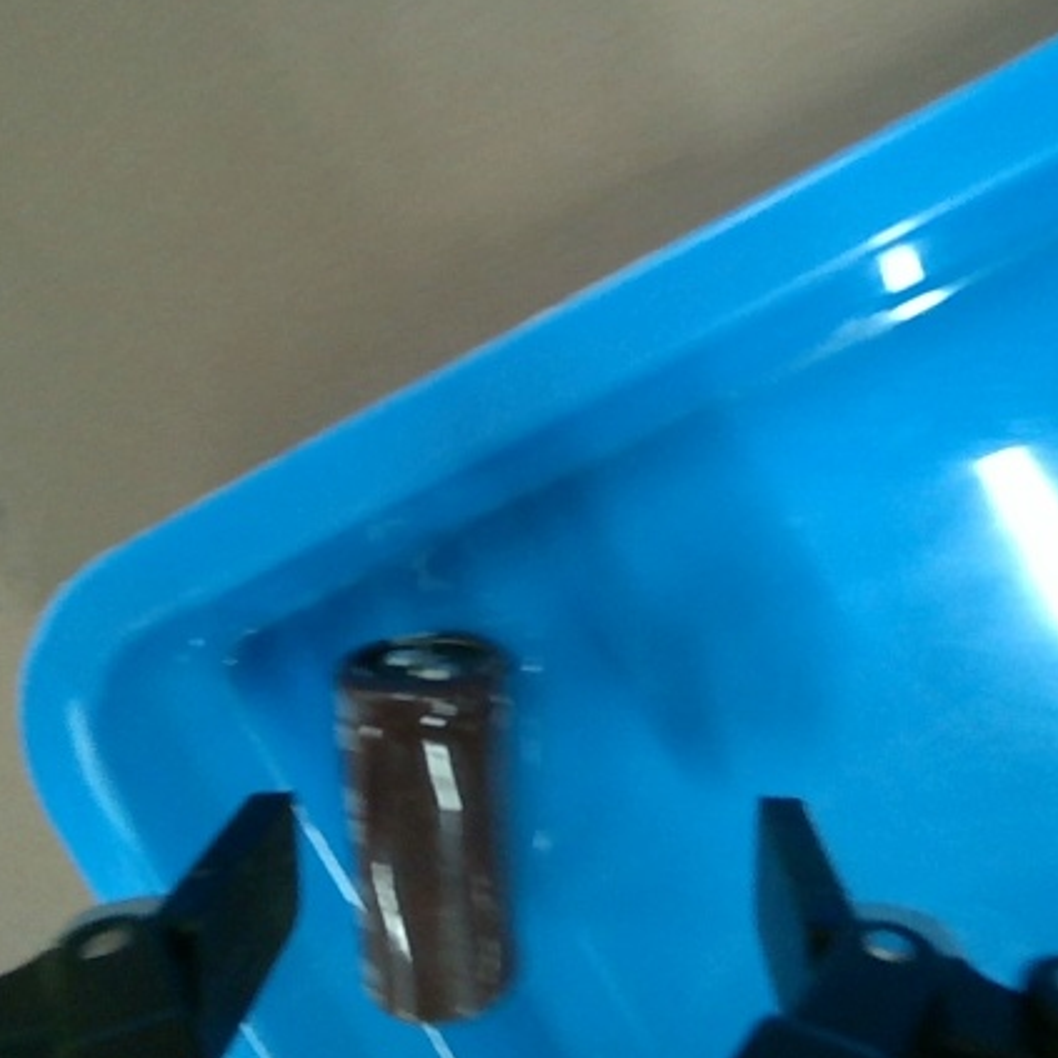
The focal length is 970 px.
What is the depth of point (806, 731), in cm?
16.2
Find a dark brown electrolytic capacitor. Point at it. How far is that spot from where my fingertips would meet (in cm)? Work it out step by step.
Where the fingertips would meet: pixel (524, 867), depth ≈ 16.4 cm
Dark brown electrolytic capacitor: pixel (418, 696), depth ≈ 14.0 cm
Forward = object depth − fingertip depth = 14.0 − 16.4 = -2.4 cm
Right of the fingertips ≈ -1.4 cm
Down from the fingertips ≈ -3.4 cm
Total distance = √(forward² + right² + down²) = √((-2.4)² + (-1.4)² + (-3.4)²) = 4.4 cm
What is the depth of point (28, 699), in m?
0.15
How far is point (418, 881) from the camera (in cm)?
14.5
